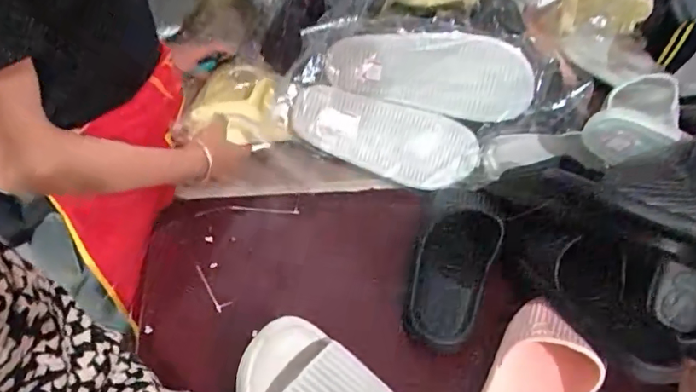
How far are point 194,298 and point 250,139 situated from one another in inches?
9.61

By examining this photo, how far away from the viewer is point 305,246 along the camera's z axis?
0.712m

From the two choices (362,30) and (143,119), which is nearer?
(143,119)

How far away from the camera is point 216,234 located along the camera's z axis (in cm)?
70.1

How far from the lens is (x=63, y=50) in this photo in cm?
51.5

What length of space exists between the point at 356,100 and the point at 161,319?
404mm

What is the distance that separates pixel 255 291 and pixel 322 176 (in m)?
0.213

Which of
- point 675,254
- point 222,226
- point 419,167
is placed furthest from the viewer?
point 419,167

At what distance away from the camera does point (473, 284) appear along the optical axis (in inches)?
25.33

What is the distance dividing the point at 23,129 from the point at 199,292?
0.295 m

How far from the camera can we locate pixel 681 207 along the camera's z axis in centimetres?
51.9

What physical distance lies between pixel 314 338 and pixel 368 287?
6.53 inches

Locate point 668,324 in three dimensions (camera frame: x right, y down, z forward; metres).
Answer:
(0.369, 0.148, 0.602)

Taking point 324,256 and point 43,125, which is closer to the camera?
point 43,125

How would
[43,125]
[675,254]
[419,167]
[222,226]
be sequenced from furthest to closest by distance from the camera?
[419,167] > [222,226] > [675,254] > [43,125]

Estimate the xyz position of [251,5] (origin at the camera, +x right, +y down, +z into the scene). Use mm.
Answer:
(-201, -395, 1084)

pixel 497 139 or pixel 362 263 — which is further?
pixel 497 139

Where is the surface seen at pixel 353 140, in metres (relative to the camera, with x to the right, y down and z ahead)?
(0.008, -0.083, 0.781)

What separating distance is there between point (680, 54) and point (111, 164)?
1385 mm

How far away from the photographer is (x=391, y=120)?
786mm

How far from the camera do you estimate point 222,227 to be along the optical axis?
710mm

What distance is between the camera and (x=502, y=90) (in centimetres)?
73.5

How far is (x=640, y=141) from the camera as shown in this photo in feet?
2.283
